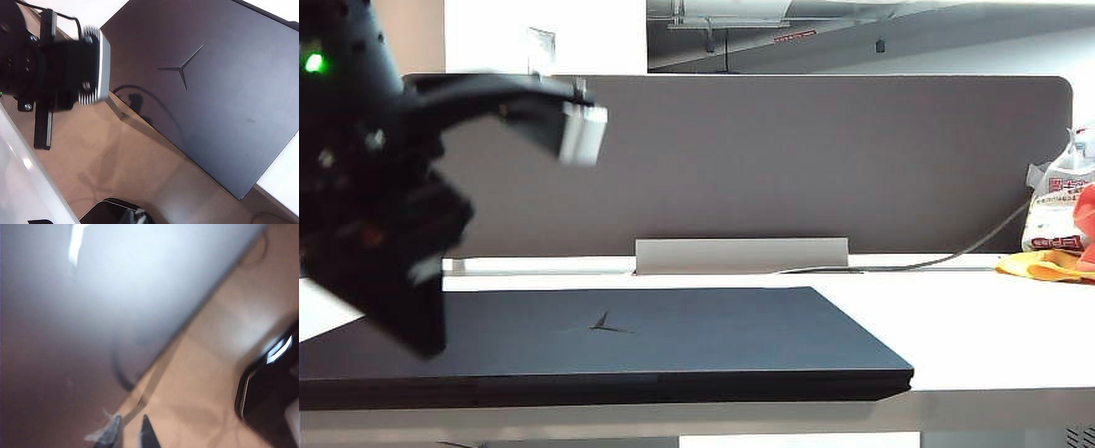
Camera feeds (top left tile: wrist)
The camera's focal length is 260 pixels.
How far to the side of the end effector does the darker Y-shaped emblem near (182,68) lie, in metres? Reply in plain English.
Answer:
Measured sideways from the fingers, the position of the darker Y-shaped emblem near (182,68) is 0.041 metres to the right.
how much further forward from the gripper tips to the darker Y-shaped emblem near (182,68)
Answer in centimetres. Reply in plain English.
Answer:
The forward offset of the darker Y-shaped emblem near (182,68) from the gripper's fingertips along the approach axis is 30.7 centimetres.
